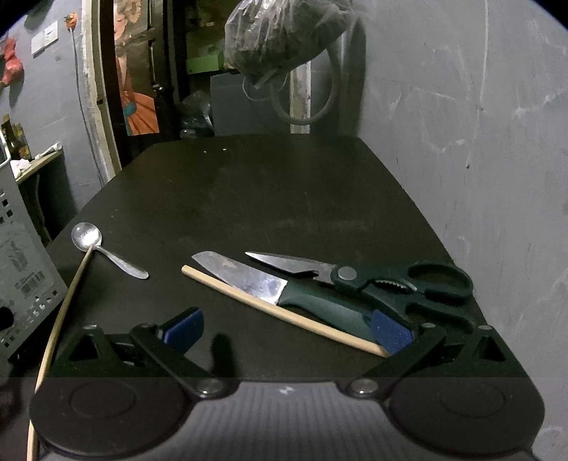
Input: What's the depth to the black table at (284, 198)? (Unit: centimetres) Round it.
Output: 31 centimetres
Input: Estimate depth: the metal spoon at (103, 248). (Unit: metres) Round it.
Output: 0.23 metres
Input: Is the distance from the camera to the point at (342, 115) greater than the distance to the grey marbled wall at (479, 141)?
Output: yep
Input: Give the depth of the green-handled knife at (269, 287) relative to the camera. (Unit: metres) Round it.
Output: 0.20 metres
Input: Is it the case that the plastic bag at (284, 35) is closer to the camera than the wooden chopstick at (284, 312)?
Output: nope
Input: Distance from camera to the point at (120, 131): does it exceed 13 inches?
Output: yep
